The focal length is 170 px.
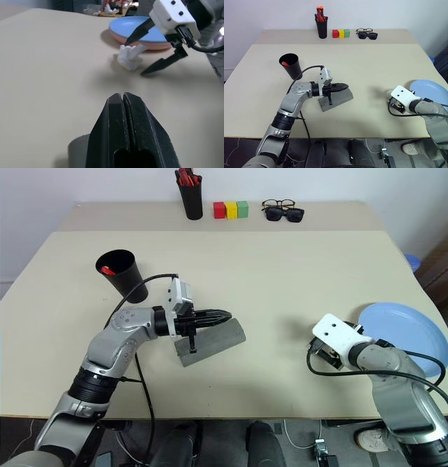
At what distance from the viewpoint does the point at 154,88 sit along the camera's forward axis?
0.918 feet

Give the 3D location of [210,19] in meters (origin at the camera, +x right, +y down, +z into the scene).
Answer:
(0.148, -0.096, 0.254)

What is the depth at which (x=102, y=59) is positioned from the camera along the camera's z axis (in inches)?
13.62

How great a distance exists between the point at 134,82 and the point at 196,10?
0.14 metres

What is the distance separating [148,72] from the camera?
0.30 m

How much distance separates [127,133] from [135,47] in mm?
264

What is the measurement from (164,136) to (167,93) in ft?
0.72

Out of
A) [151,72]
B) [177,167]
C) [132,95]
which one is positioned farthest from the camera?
[151,72]

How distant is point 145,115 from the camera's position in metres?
0.07

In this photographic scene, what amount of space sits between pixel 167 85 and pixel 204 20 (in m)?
0.11

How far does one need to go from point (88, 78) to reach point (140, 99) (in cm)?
21.5

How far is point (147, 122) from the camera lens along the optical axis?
0.07 metres

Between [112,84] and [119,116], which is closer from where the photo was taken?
[119,116]

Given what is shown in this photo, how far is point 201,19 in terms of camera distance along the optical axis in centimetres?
25.4

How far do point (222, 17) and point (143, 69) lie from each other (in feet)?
0.48

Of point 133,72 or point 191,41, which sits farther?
point 133,72

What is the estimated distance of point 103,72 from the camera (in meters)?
0.31

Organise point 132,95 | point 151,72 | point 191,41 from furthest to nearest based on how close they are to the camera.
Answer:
point 151,72
point 191,41
point 132,95

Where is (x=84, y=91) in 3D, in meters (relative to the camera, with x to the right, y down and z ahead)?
(-0.042, 0.012, 0.258)

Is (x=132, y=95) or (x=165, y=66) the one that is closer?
(x=132, y=95)

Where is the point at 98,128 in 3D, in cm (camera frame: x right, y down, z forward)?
(-0.5, 1.8, 6.6)

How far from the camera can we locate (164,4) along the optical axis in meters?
0.22

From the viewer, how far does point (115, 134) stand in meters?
0.06
